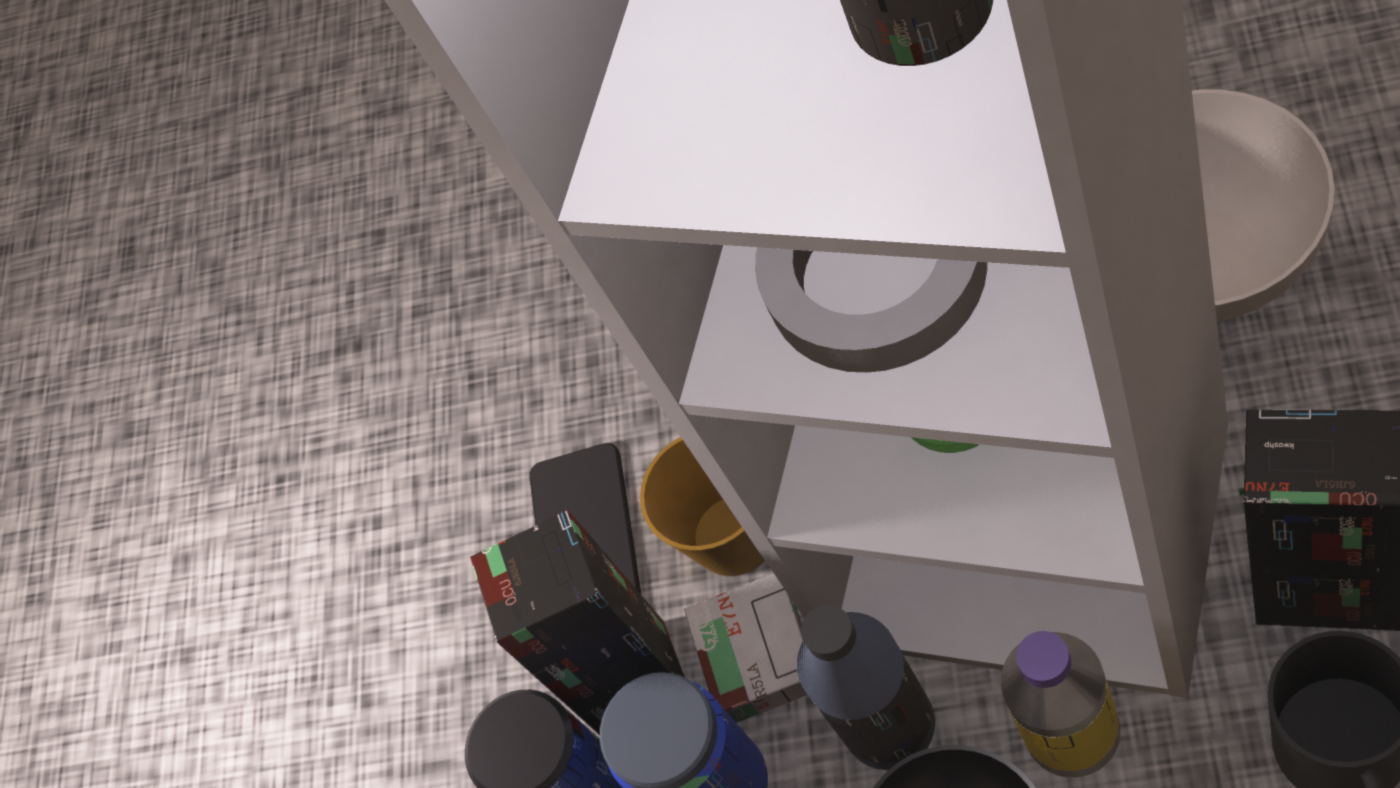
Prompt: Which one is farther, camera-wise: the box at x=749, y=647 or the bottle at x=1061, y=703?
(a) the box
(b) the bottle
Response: a

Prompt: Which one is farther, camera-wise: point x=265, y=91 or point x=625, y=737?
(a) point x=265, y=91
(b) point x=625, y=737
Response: a

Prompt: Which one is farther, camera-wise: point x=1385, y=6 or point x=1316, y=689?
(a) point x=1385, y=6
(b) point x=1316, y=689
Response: a

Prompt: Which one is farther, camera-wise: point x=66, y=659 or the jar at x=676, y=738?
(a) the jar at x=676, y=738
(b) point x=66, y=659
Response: b

